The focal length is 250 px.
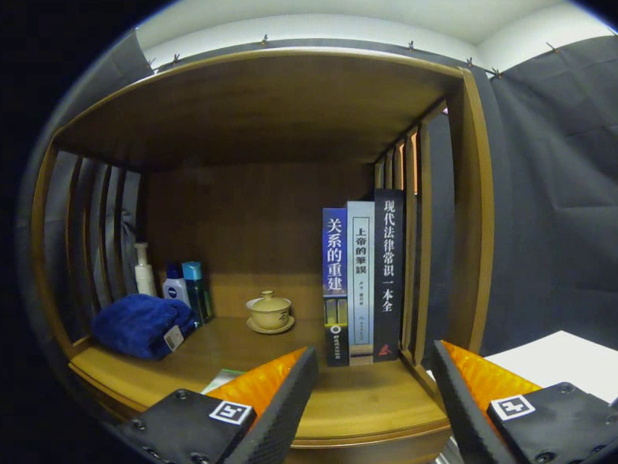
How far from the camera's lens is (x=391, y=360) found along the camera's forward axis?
34.0cm

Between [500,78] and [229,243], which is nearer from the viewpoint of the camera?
[229,243]

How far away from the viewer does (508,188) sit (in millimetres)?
925

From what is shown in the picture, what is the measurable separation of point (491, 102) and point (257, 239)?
150.0 cm

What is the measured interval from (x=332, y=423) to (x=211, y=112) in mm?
472

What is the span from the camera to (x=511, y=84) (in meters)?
0.89

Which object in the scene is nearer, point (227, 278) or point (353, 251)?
point (353, 251)

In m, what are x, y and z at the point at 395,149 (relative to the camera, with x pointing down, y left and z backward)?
(-0.175, -0.147, -0.412)

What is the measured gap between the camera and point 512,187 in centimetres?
92.6

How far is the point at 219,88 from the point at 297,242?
432 millimetres

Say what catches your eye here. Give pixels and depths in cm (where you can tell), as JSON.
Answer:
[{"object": "white pump bottle", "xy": [143, 270]}, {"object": "folded blue towel", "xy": [139, 324]}, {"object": "pale lidded tea bowl", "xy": [269, 309], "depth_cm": 47.6}, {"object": "teal-capped bottle", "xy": [195, 289], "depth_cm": 51.4}, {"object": "countertop", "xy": [367, 411], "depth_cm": 22.6}, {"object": "wooden cabinet", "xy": [260, 101], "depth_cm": 27.1}]

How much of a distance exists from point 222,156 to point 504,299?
4.327ft

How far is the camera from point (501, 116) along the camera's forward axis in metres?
0.98

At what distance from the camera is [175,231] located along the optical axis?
59.3 cm

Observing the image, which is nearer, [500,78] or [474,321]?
[474,321]

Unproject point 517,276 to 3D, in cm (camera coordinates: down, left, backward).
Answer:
(24.0, -100.5, -88.7)

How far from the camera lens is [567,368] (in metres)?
0.26

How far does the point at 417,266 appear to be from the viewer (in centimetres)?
30.0
